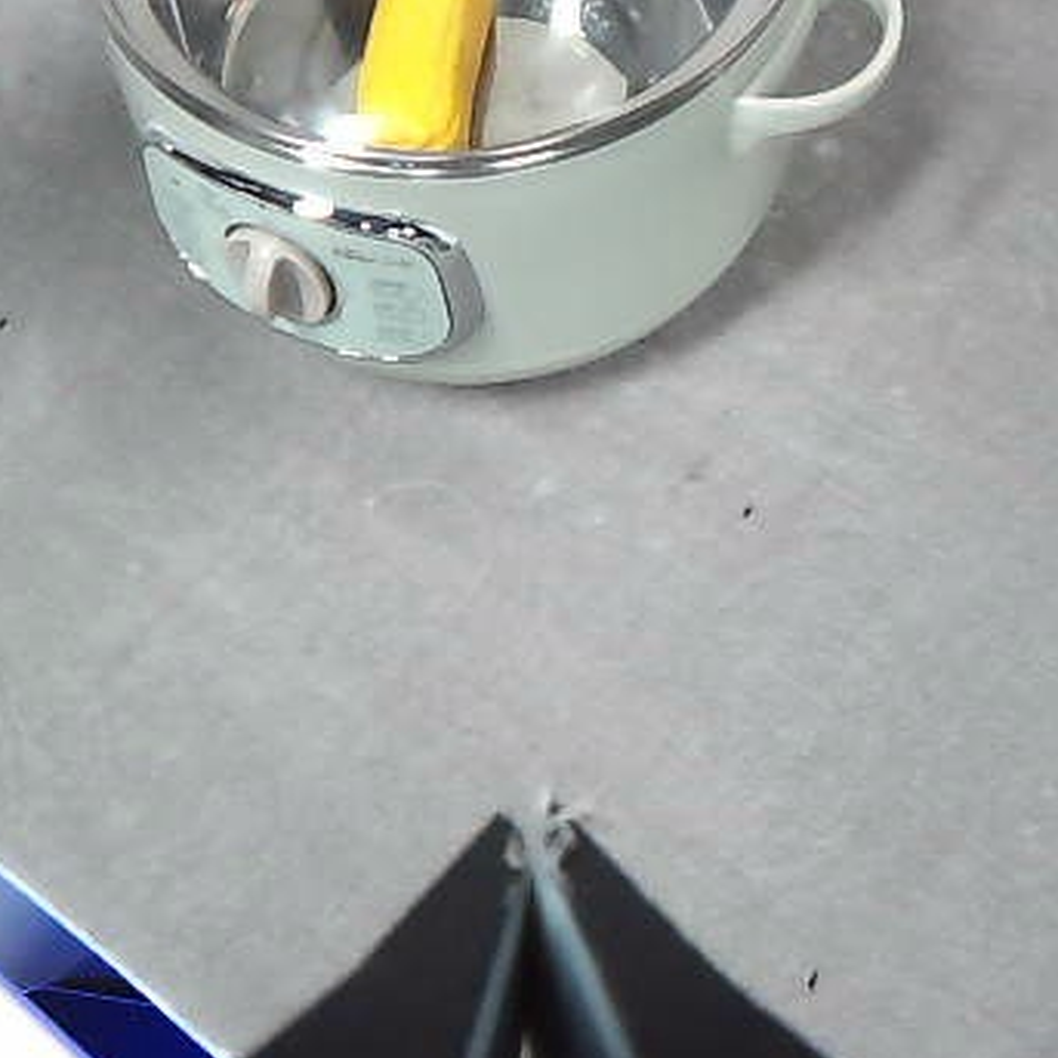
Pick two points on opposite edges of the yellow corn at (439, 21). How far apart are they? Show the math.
True size ≈ 4.2 cm
Opposite edges: (374, 10), (486, 30)
Size in the image = √((486 - 374)² + (30 - 10)²) = 114 px
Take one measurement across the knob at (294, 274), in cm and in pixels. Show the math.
True size ≈ 3.1 cm
Opposite edges: (235, 274), (328, 274)
Size in the image = 328 - 235 = 93 px
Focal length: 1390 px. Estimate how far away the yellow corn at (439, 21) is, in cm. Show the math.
Distance = focal length · true size / size in the image = 1390 · 4.2 / 114 = 51.2 cm
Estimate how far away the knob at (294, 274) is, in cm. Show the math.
Distance = focal length · true size / size in the image = 1390 · 3.1 / 93 = 46.3 cm
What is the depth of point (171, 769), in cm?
47.5
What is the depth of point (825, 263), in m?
0.547
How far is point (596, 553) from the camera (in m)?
0.501
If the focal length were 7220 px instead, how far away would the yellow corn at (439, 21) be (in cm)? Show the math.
Distance = focal length · true size / size in the image = 7220 · 4.2 / 114 = 266.0 cm
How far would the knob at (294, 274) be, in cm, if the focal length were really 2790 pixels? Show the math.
Distance = focal length · true size / size in the image = 2790 · 3.1 / 93 = 93.0 cm
